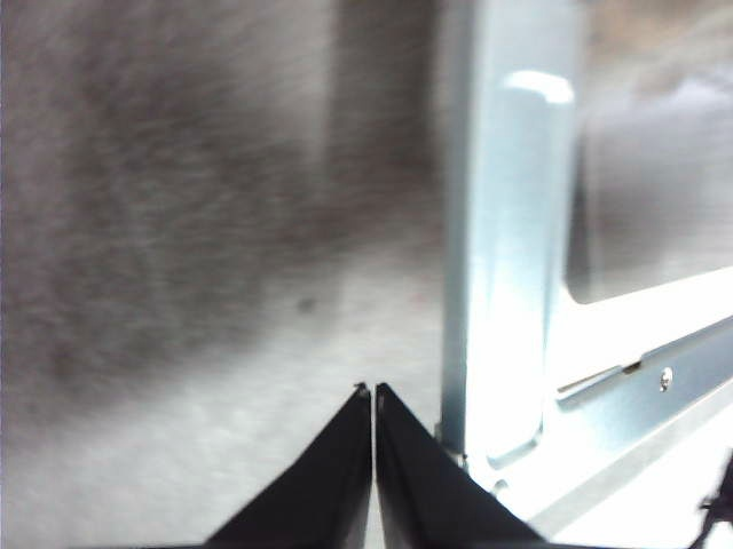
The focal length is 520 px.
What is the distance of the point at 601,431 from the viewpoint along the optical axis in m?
0.178

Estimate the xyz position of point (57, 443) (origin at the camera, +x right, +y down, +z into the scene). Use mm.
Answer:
(-67, 35, 109)

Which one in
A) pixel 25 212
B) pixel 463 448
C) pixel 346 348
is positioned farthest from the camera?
pixel 346 348

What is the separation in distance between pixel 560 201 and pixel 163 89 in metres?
0.104

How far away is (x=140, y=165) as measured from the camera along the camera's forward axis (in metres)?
0.109

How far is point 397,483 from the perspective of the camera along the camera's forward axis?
0.081 m

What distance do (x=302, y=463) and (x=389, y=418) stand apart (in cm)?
2.1

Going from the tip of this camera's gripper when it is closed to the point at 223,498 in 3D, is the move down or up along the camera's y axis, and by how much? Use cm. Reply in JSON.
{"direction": "down", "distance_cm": 2.9}

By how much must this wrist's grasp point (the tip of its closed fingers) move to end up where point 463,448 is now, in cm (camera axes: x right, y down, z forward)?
(2.0, 1.2, 0.1)

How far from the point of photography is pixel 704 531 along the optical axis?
1.479ft

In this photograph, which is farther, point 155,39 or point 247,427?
point 247,427

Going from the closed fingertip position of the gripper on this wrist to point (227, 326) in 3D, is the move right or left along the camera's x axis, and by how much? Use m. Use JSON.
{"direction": "left", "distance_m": 0.037}

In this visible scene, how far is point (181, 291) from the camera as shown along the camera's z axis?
0.385ft

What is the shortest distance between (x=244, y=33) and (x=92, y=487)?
0.349 ft

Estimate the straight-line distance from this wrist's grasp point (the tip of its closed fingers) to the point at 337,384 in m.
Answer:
0.032

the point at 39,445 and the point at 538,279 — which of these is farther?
the point at 538,279

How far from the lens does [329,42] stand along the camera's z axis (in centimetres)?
12.9

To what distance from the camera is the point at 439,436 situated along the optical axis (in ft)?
0.415

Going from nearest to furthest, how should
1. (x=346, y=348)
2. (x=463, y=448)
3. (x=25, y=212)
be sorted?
(x=25, y=212) → (x=463, y=448) → (x=346, y=348)

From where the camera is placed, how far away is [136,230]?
0.110 metres

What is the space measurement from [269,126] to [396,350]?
0.262ft

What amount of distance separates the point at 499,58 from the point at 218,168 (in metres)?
0.069

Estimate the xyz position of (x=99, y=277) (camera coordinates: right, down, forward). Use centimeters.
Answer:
(-5.7, 0.0, 10.8)

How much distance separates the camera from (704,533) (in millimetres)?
451

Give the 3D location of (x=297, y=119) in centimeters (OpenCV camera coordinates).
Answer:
(-1.9, -3.8, 12.7)

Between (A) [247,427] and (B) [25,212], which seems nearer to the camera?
(B) [25,212]

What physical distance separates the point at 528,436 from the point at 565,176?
73 mm
